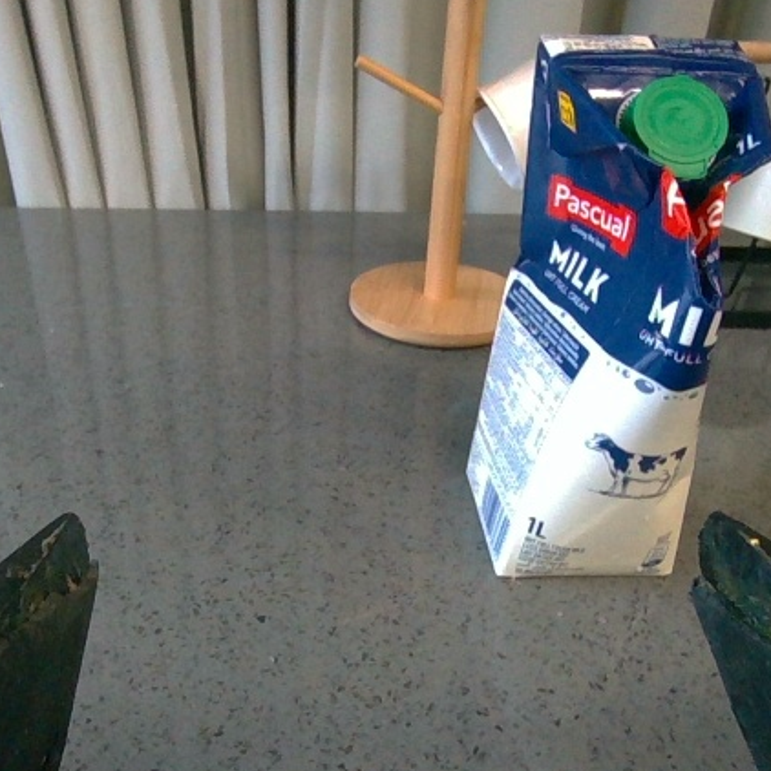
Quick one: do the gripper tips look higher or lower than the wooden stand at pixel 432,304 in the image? lower
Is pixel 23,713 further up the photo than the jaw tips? no
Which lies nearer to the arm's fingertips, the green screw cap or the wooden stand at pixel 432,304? green screw cap
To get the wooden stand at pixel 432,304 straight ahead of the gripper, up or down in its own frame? down
